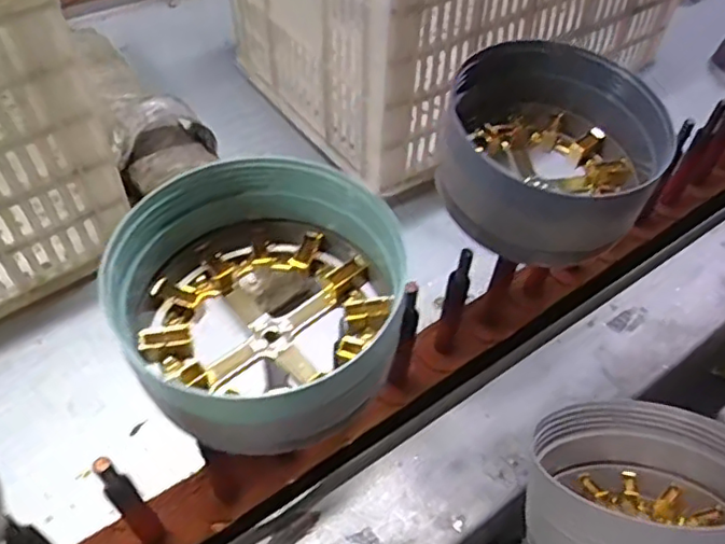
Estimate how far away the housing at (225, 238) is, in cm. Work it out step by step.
Edge pixels: (99, 299), (405, 299)
Actual span ~ 15.7 cm
Apparent span = 405 - 99 = 306 px
Focal length ~ 660 px
Distance = focal length * actual span / apparent span = 660 * 15.7 / 306 = 33.9 cm
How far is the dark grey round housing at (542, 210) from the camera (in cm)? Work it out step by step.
Edge pixels: (435, 151), (675, 150)
Actual span ~ 15.1 cm
Apparent span = sqrt((675 - 435)**2 + (151 - 150)**2) = 240 px
Distance = focal length * actual span / apparent span = 660 * 15.1 / 240 = 41.5 cm
